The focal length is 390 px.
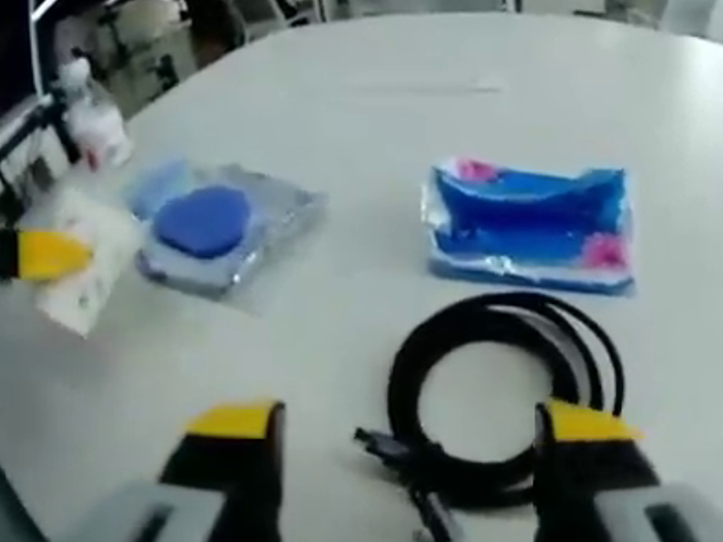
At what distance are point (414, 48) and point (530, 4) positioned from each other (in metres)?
2.497

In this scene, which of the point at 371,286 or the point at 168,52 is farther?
the point at 168,52

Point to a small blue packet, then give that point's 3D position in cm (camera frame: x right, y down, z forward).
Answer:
(530, 223), at (10.7, -2.9, 22.8)

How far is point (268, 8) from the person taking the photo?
2286 mm

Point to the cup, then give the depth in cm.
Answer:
(82, 279), 19.1 cm

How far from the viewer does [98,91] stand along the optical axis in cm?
29.7

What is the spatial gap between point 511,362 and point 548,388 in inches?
0.93

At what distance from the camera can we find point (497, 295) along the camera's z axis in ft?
0.660

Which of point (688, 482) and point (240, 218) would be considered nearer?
point (688, 482)

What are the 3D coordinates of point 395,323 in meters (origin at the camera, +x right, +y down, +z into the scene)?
(0.019, 0.029, 0.214)

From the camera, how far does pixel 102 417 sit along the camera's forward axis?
200 millimetres

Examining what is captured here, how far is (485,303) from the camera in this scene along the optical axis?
0.660 ft

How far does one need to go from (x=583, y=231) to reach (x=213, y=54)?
12.365 feet

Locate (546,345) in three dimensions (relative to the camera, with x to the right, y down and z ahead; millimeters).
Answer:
(91, 39, 175)

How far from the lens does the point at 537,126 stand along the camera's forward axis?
13.16 inches

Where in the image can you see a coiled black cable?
(506, 389)

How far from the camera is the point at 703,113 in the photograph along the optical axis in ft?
1.019

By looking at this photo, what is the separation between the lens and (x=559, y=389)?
6.28 inches

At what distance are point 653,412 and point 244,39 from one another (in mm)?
3428

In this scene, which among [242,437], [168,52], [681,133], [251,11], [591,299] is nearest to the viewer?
[242,437]
